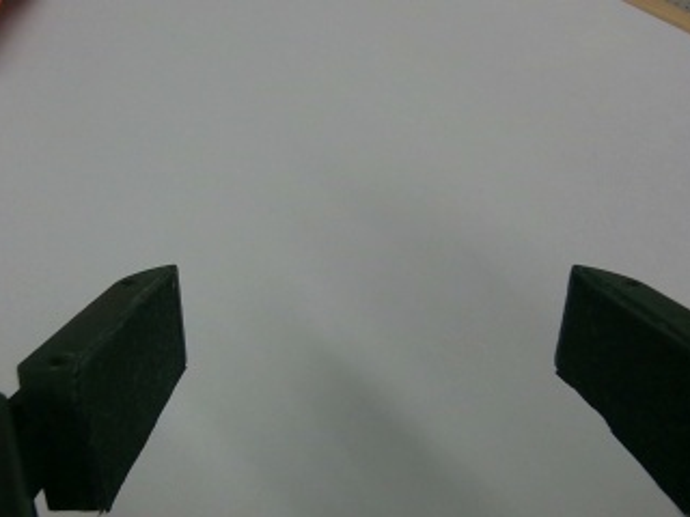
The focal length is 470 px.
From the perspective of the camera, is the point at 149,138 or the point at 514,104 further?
the point at 514,104

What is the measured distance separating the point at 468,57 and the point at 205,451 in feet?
0.815

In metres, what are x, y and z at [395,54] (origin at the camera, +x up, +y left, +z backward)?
(0.115, -0.028, -0.264)

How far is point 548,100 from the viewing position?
0.857 feet

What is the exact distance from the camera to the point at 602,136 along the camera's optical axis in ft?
0.822

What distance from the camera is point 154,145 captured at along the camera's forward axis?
0.201 metres

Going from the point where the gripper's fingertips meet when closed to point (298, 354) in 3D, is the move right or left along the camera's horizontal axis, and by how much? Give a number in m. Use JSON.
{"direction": "left", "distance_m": 0.021}

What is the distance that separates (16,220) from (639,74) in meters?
0.340

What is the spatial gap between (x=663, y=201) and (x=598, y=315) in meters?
0.182

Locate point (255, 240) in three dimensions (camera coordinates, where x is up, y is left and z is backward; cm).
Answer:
(0.7, 3.5, -18.2)

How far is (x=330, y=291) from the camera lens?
0.572 ft

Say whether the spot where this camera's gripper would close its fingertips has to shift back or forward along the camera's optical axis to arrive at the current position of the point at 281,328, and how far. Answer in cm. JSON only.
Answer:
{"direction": "forward", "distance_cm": 5.1}

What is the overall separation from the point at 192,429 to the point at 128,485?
0.022 m

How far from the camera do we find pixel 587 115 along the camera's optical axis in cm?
25.9

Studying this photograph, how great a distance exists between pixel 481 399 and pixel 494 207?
0.089m

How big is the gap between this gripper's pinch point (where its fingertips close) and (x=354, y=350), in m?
0.056

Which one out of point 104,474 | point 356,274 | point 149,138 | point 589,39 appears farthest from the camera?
point 589,39

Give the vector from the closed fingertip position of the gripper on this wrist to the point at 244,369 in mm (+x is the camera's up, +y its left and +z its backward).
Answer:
(-28, 39, -41)

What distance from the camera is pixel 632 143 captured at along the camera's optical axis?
0.251m

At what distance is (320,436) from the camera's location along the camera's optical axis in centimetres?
14.6

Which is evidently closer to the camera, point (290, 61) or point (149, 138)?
point (149, 138)

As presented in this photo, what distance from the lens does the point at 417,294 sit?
7.07 inches

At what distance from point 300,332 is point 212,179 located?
78mm

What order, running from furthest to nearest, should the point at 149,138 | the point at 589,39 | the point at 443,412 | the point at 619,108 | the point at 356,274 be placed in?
1. the point at 589,39
2. the point at 619,108
3. the point at 149,138
4. the point at 356,274
5. the point at 443,412

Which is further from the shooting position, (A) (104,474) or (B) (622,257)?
(B) (622,257)

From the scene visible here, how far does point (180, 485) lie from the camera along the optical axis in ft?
0.433

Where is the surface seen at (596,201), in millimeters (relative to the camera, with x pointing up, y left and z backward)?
(27, -118, -222)
